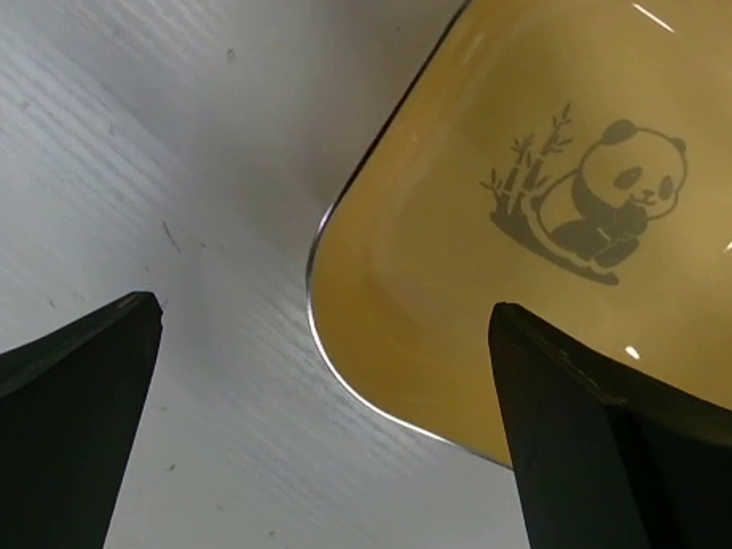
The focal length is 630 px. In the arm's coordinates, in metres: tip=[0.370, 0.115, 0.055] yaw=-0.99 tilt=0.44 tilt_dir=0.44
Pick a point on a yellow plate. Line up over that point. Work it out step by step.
Yellow plate: pixel (617, 150)
Where the gripper would land: (318, 261)
Error right in the picture ≈ 0.085 m
Error up in the picture ≈ 0.027 m
Picture right, in the arm's axes = (cos(yaw), sin(yaw)) = (cos(-0.99), sin(-0.99)) = (0.549, -0.836)
Picture up, in the arm's axes = (-sin(yaw), cos(yaw)) = (0.836, 0.549)
Move = error right · picture right + error up · picture up = 0.085 · (0.549, -0.836) + 0.027 · (0.836, 0.549) = (0.069, -0.056) m
New position = tip + move = (0.370, 0.115) + (0.069, -0.056) = (0.439, 0.059) m
Distance to move = √(0.069² + (-0.056)²) = 0.089 m
Lined up already (within 0.02 m)? 0.089 ≥ 0.02, so no
